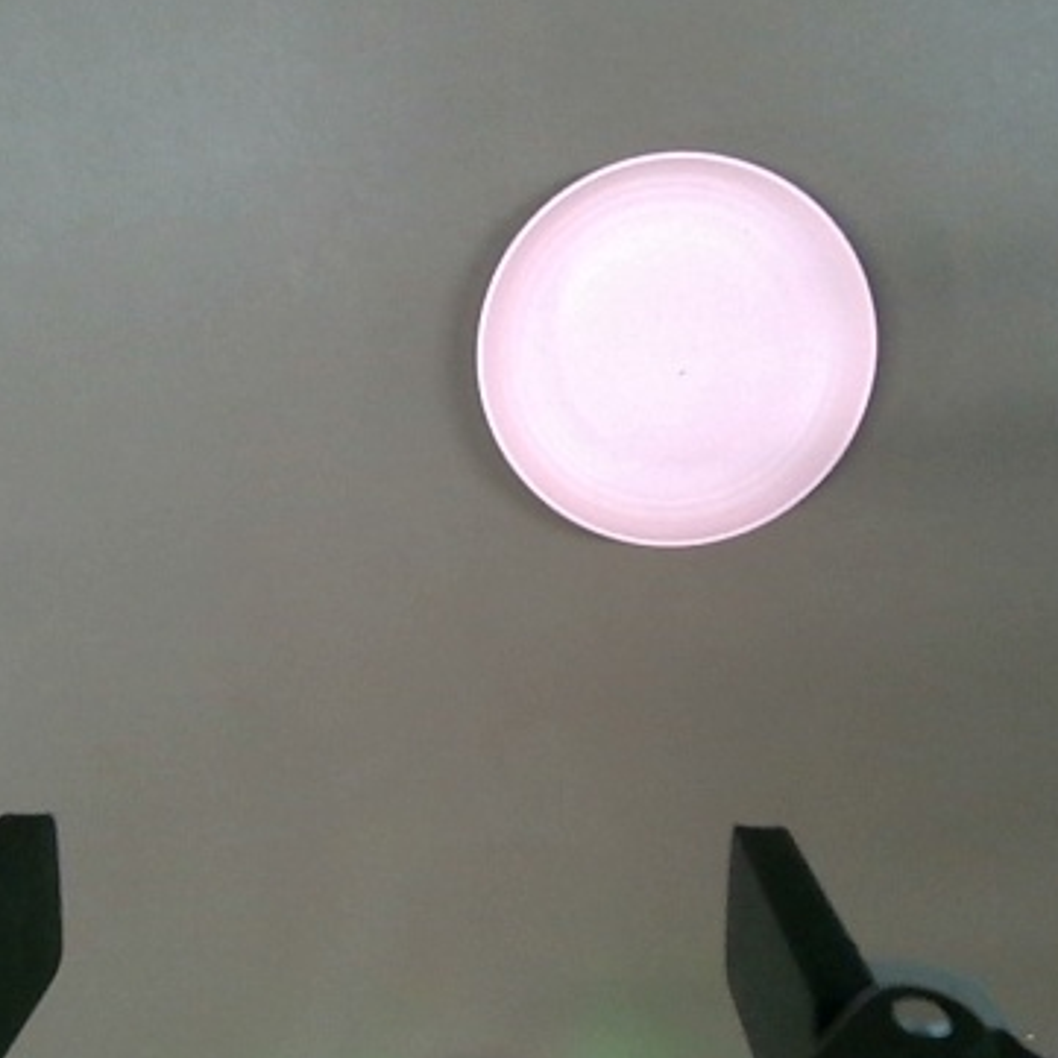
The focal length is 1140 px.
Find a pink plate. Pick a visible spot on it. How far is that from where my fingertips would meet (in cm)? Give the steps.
Where the fingertips would meet: at (395, 893), depth ≈ 16.4 cm
Pink plate: at (675, 335), depth ≈ 58.6 cm
Forward = object depth - fingertip depth = 58.6 - 16.4 = 42.2 cm
Right of the fingertips ≈ 11.8 cm
Down from the fingertips ≈ -12.8 cm
Straight-line distance = √(forward² + right² + down²) = √(42.2² + 11.8² + (-12.8)²) = 45.6 cm
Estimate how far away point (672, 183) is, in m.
0.561
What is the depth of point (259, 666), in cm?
64.9
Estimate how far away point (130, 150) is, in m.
0.584
